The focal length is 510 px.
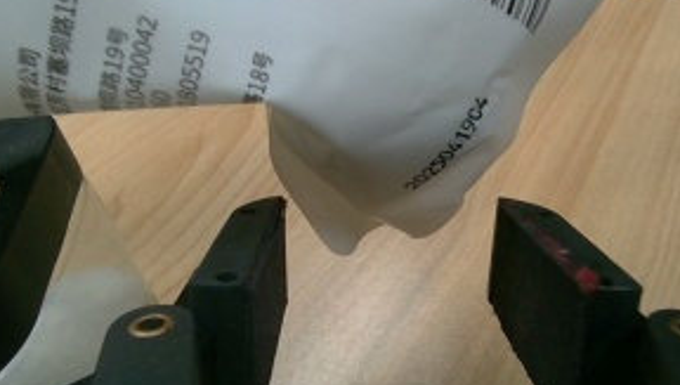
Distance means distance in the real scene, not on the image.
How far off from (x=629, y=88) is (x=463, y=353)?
0.555 ft

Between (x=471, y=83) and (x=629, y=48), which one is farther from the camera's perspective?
(x=629, y=48)

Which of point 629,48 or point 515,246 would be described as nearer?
point 515,246

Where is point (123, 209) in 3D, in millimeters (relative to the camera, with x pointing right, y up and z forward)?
(-94, -7, 221)

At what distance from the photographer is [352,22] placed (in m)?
0.068

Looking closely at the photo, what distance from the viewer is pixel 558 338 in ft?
0.242

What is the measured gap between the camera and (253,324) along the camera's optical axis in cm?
7.0

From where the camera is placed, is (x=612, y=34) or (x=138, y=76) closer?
(x=138, y=76)

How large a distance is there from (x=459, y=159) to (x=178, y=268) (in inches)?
5.43

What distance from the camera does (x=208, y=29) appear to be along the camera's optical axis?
0.217ft

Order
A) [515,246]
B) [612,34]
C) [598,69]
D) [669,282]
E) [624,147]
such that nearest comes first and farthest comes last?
[515,246], [669,282], [624,147], [598,69], [612,34]

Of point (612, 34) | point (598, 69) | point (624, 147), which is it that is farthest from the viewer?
point (612, 34)

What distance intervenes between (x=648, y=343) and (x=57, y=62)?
0.083 m

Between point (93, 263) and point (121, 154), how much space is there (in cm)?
14.6

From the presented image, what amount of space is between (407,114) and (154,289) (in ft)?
0.463

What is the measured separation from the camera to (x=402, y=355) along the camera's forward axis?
15.3 centimetres

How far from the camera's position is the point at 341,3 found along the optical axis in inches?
2.64

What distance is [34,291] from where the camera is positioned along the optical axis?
0.092m

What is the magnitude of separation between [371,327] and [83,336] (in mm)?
88

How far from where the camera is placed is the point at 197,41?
6.6 cm

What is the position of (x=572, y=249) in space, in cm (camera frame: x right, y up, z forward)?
(3.5, -0.9, 7.8)

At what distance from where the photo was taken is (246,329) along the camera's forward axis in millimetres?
69

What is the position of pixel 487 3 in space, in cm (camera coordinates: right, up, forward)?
(2.0, 2.6, 7.0)
